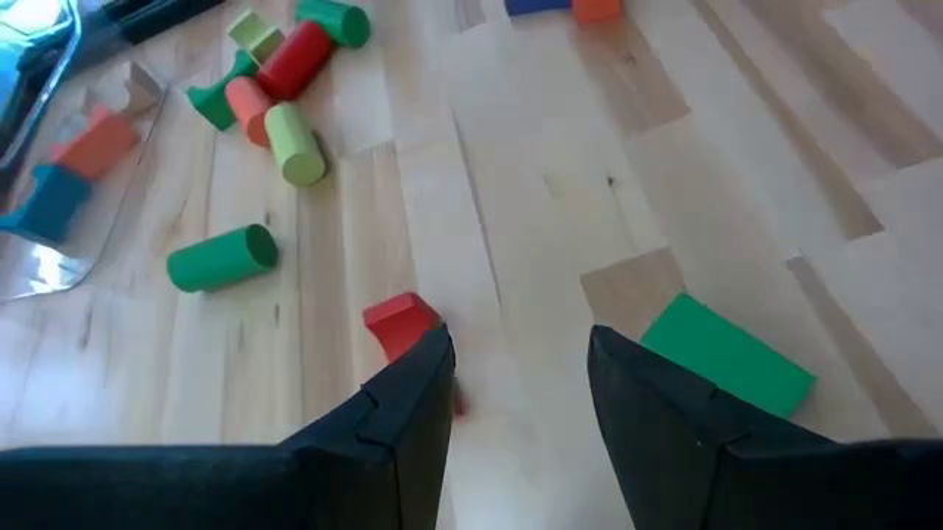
If this camera image were flipped horizontally once, which side of the green rectangular block near [693, 336] would the green cylinder near [237, 255] be on: left or right? Format: JSON
Answer:
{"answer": "right"}
Moving a pointer rightward across the image, is the green cylinder near [237, 255] reached after the green rectangular block near [693, 336]? Format: JSON
Answer:
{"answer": "no"}
